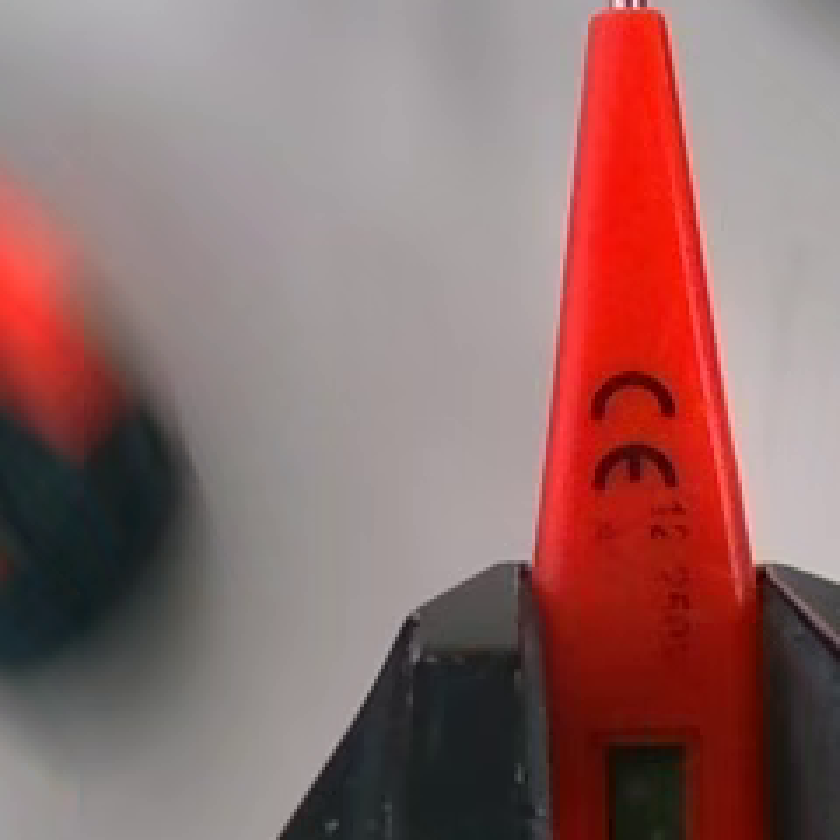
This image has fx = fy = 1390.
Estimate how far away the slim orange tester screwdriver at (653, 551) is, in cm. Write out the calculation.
True size ≈ 1.4 cm
Endpoints: (536, 554), (746, 550)
Apparent size = √((746 - 536)² + (554 - 550)²) = 210 px
Distance = focal length × true size / apparent size = 1390 × 1.4 / 210 = 9.3 cm
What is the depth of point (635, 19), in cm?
9.4
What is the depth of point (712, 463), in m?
0.091
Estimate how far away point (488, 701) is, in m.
0.078
